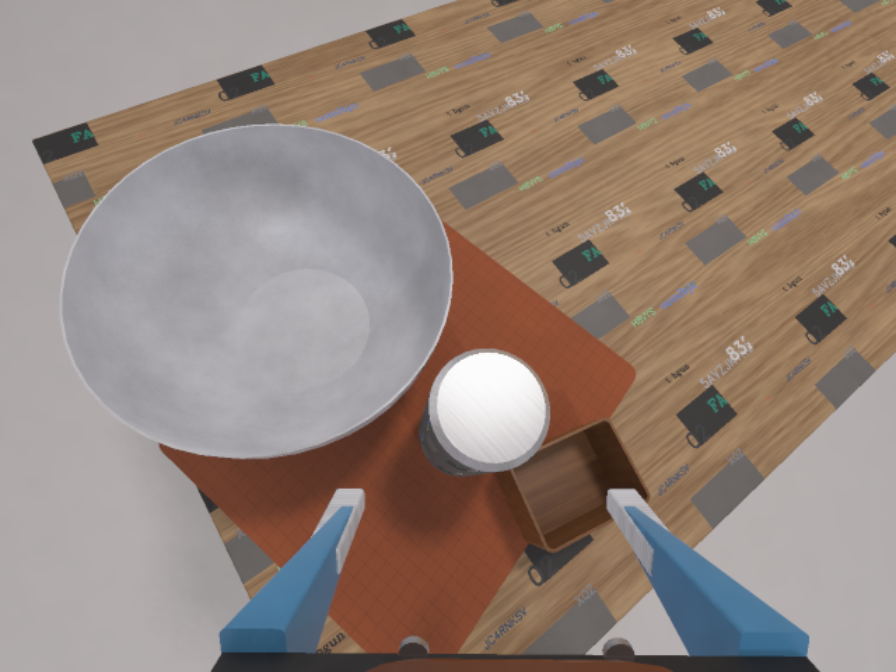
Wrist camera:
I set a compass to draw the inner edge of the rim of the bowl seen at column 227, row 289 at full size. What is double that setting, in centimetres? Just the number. 21.9
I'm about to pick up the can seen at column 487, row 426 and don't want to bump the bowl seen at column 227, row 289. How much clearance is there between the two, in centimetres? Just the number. 1.0
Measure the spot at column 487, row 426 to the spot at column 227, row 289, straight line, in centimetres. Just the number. 24.6
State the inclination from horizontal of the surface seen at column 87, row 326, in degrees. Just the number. 84
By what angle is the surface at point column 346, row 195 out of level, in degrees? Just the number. 64
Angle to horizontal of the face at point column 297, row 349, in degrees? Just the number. 0
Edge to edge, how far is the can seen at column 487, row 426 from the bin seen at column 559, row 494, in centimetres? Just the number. 0.4
